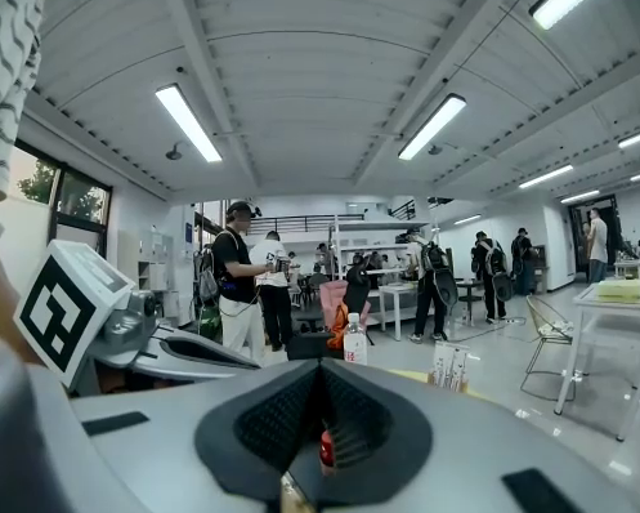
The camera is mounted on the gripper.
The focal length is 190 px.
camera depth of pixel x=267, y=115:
6.6 feet
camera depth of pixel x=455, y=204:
14.4 feet
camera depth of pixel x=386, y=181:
12.4 feet
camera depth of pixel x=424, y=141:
6.6 feet
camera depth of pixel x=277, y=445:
0.2 feet
